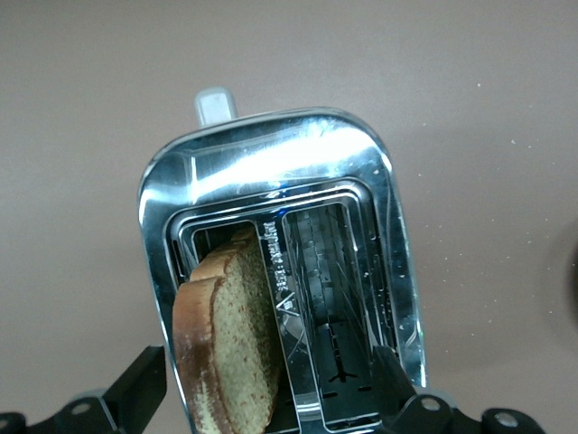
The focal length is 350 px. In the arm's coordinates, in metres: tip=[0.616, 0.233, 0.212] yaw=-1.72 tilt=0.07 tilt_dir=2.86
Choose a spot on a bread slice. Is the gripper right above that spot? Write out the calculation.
Bread slice: pixel (226, 336)
Going straight down, the gripper lands at: (275, 316)
Offset right in the image ≈ -0.023 m
Offset up in the image ≈ 0.004 m
Image right, in the arm's axes = (cos(yaw), sin(yaw)) = (cos(-1.72), sin(-1.72)) = (-0.149, -0.989)
Image up, in the arm's axes = (-sin(yaw), cos(yaw)) = (0.989, -0.149)
Move = offset right · image right + offset up · image up = -0.023 · (-0.149, -0.989) + 0.004 · (0.989, -0.149) = (0.007, 0.022) m
Goal = tip + move = (0.616, 0.233) + (0.007, 0.022) = (0.623, 0.255) m
Length of the move = √(0.007² + 0.022²) = 0.023 m
Lined up (within 0.02 m)? 0.023 ≥ 0.02, so no
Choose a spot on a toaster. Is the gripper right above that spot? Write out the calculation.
Toaster: pixel (303, 175)
Going straight down, the gripper lands at: (275, 316)
Offset right in the image ≈ 0.018 m
Offset up in the image ≈ 0.082 m
Image right, in the arm's axes = (cos(yaw), sin(yaw)) = (cos(-1.72), sin(-1.72)) = (-0.149, -0.989)
Image up, in the arm's axes = (-sin(yaw), cos(yaw)) = (0.989, -0.149)
Move = offset right · image right + offset up · image up = 0.018 · (-0.149, -0.989) + 0.082 · (0.989, -0.149) = (0.078, -0.030) m
Goal = tip + move = (0.616, 0.233) + (0.078, -0.030) = (0.694, 0.203) m
Length of the move = √(0.078² + (-0.030)²) = 0.084 m
Lined up (within 0.02 m)? 0.084 ≥ 0.02, so no
